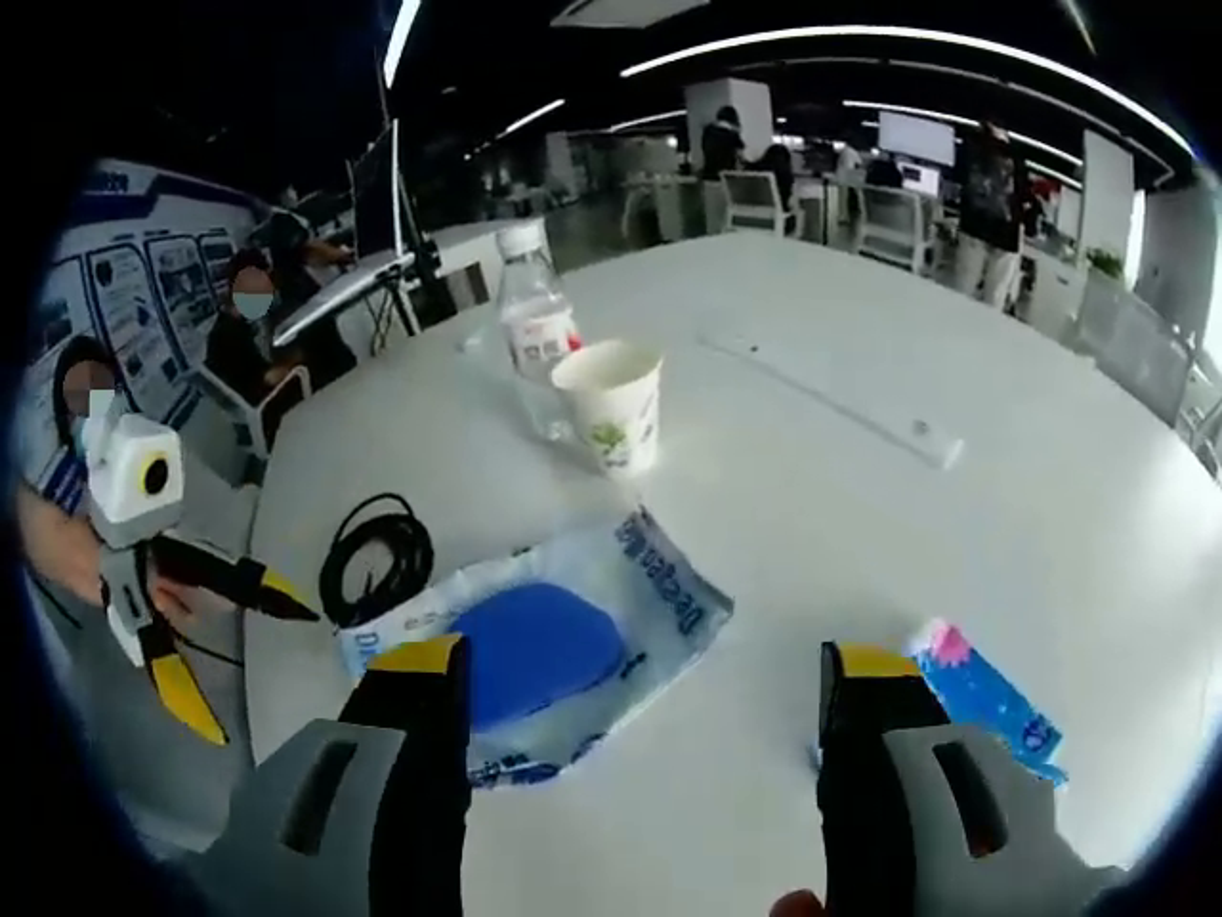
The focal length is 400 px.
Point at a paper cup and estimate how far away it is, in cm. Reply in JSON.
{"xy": [608, 396], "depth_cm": 24.1}
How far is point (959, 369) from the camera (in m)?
0.357
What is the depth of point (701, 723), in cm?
16.4
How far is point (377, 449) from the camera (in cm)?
37.1
